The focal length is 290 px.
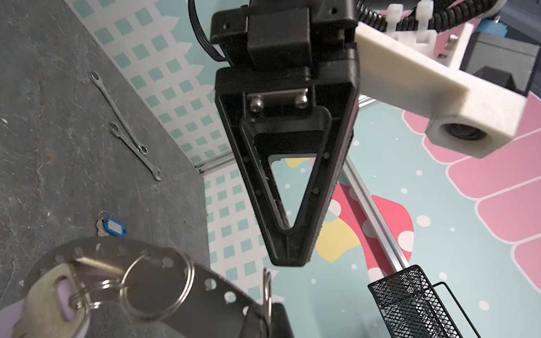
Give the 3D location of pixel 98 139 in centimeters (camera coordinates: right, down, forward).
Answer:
(-27.9, -4.5, 45.7)

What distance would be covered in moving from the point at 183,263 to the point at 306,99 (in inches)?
3.27

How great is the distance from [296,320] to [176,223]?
1.069 ft

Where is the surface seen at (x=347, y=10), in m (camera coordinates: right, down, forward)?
(0.031, -0.060, 0.114)

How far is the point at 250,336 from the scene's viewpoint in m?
0.078

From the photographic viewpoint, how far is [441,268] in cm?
60.7

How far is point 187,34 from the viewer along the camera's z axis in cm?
66.6

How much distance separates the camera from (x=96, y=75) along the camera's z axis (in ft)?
1.671

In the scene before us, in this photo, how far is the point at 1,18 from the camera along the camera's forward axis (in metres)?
0.353

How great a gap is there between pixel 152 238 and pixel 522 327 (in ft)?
2.225

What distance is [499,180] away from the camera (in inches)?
26.50

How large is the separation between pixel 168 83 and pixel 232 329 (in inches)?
28.65

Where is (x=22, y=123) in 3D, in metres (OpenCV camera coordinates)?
(-0.294, -0.051, 0.331)

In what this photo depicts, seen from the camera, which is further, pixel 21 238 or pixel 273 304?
pixel 21 238

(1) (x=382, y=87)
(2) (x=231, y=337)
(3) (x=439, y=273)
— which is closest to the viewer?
(2) (x=231, y=337)

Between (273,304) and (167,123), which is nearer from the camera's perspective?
(273,304)

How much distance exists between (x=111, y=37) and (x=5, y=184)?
456 millimetres

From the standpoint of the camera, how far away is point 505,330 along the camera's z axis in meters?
0.525

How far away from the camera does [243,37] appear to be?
4.88 inches

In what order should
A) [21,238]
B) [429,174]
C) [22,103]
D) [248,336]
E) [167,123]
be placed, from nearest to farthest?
[248,336] → [21,238] → [22,103] → [429,174] → [167,123]

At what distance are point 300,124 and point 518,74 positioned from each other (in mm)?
98

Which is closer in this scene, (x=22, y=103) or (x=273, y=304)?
(x=273, y=304)

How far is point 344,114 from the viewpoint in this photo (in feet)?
0.406
